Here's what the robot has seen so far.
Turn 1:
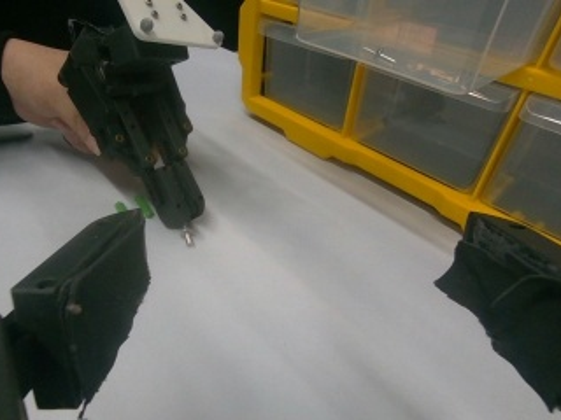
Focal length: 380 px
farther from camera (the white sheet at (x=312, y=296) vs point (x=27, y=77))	point (x=27, y=77)
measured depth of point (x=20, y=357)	6 centimetres
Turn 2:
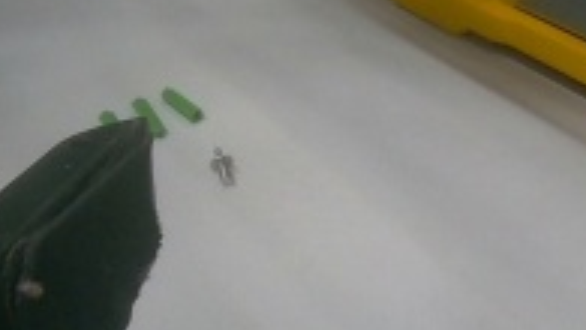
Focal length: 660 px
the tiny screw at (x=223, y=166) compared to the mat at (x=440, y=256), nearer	the mat
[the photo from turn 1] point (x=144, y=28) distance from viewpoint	21 centimetres
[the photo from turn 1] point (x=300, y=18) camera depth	24 centimetres
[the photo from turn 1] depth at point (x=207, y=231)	27 centimetres
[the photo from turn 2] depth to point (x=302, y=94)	31 centimetres
